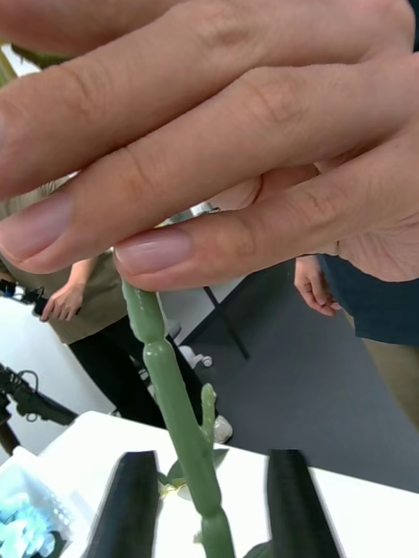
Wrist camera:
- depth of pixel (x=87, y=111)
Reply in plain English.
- 2.8 inches, roughly.
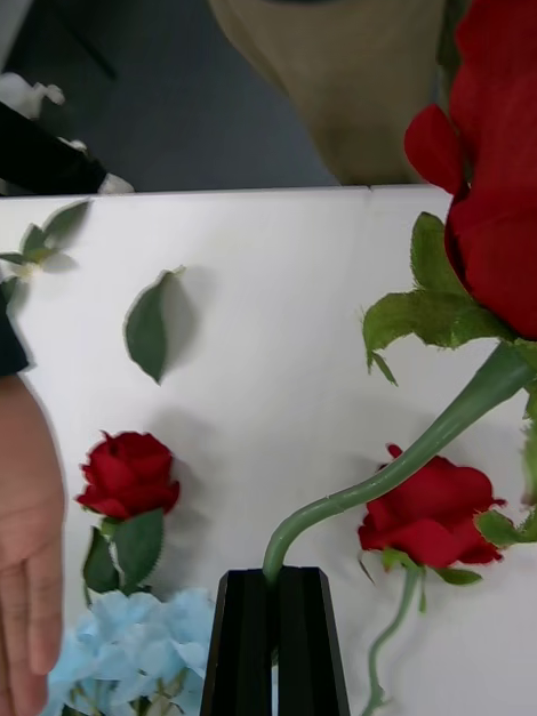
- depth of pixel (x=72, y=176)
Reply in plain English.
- 56.6 inches, roughly.
